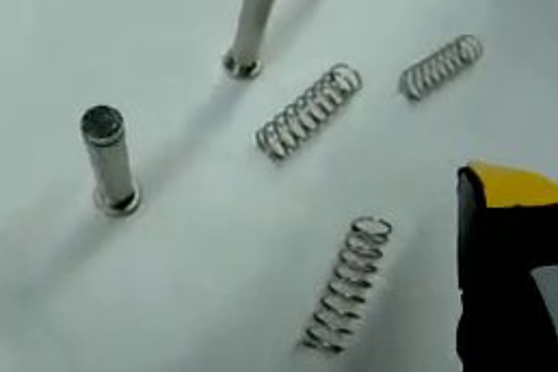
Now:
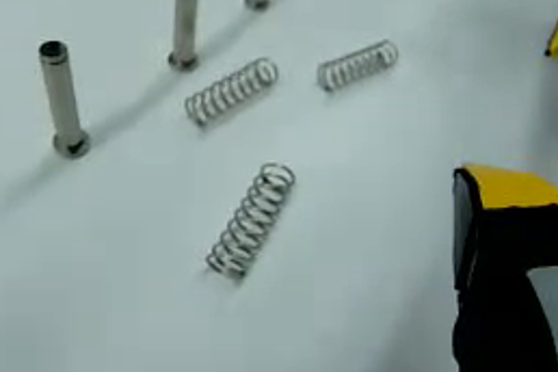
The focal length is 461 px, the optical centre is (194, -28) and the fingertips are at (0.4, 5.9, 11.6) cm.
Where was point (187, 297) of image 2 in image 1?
out of view
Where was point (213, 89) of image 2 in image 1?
[287, 113]
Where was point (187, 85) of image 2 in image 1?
[250, 101]
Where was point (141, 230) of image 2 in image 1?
[220, 309]
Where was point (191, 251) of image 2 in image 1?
[282, 331]
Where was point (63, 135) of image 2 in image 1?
[107, 189]
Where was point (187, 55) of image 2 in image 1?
[249, 59]
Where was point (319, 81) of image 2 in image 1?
[401, 87]
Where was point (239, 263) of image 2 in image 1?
[338, 339]
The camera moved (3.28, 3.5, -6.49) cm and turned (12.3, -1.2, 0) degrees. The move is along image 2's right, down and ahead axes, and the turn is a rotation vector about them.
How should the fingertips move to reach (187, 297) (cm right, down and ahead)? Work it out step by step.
Same point in image 1: out of view, so can't triangulate
Depth by eye ~ 13.9 cm
Right of the camera ~ -0.3 cm
Down from the camera ~ 12.0 cm
Offset = (right, down, depth) - fingertips = (-0.3, 12.0, 13.9) - (0.4, 5.9, 11.6) = (-0.7, 6.1, 2.3) cm
Between the fingers? no
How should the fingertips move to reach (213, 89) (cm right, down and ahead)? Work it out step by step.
Same point in image 1: (287, 113)
Lens distortion: small
Without the rotation = (287, 113) rotated by (-12.3, 1.2, 0) degrees = (307, 232)
Shift in y = 232 - 89 = 143 px
Pixels from centre = 232 - (-28) = 260 px
Depth = (focal length * move down - pixels from centre * move ahead) / shift = (461 * 3.5 - 260 * (-6.49)) / 143 = (1613.5 - (-1687.4)) / 143 = 3300.9 / 143 = 23.1 cm
Right of the camera = (x - centre x) * depth / focal length = (213 - 194) * 23.1 / 461 = 1.0 cm
Down from the camera = (y - centre y) * depth / focal length = (89 - (-28)) * 23.1 / 461 = 5.9 cm
Offset = (right, down, depth) - fingertips = (1.0, 5.9, 23.1) - (0.4, 5.9, 11.6) = (0.6, 0.0, 11.5) cm
Between the fingers? no
